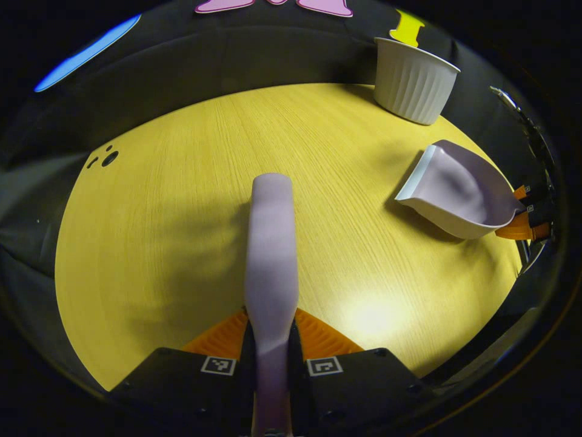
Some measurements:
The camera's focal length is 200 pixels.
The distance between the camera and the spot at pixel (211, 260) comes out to 16.3 centimeters.
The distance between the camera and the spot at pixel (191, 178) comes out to 20.0 centimeters.
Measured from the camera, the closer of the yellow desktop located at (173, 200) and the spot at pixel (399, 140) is the yellow desktop located at (173, 200).
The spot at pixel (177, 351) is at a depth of 5.8 centimeters.
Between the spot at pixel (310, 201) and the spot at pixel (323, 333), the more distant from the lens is the spot at pixel (310, 201).
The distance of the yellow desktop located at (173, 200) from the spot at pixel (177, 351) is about 17.8 centimeters.
